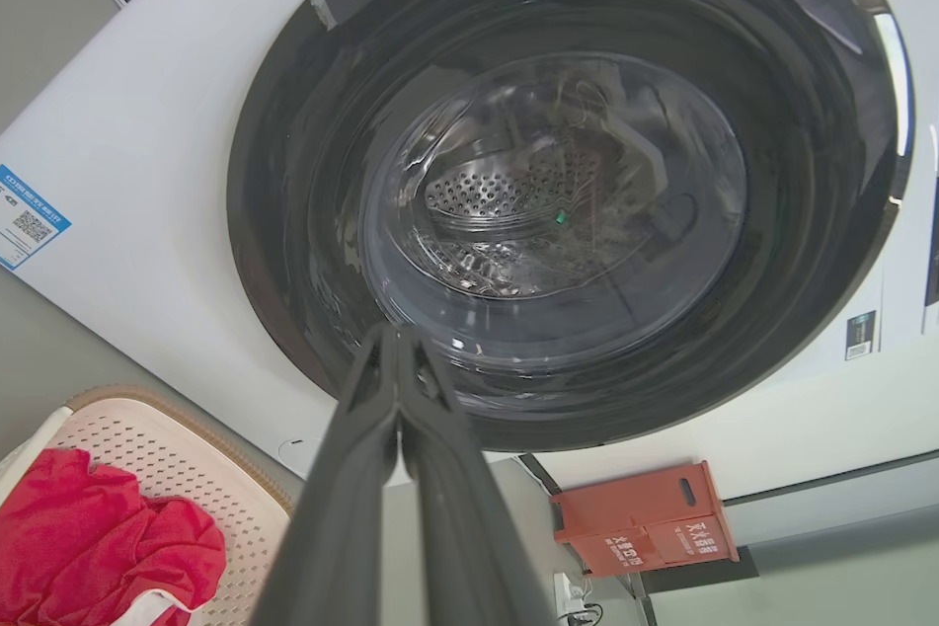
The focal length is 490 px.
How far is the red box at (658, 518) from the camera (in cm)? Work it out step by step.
Actual size ≈ 44.6 cm
Opposite edges: (555, 531), (723, 510)
Size in pixels = √((723 - 555)² + (531 - 510)²) = 169 px
Depth = focal length · actual size / size in pixels = 490 · 44.6 / 169 = 129.3 cm
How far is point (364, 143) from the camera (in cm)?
33.4
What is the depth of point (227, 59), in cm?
32.0
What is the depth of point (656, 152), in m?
0.361
